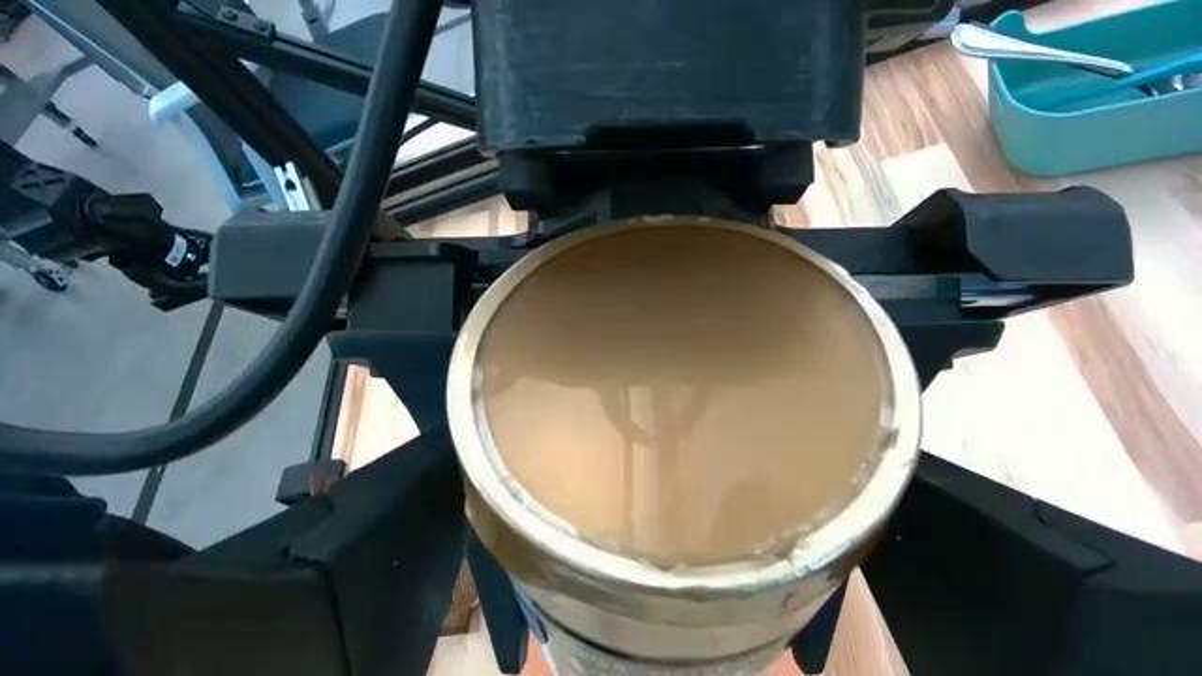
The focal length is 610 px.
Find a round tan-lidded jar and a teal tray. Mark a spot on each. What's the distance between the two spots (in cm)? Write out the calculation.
Round tan-lidded jar: pixel (682, 384), depth ≈ 7.9 cm
Teal tray: pixel (1120, 128), depth ≈ 33.6 cm
Difference across the image ≈ 30.4 cm
Depth difference = 33.6 - 7.9 = 25.7 cm
Straight-line distance = √(difference across the image² + depth difference²) = √(30.4² + 25.7²) = 39.8 cm
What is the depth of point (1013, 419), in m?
0.32
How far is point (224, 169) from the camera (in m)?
1.44
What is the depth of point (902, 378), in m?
0.08
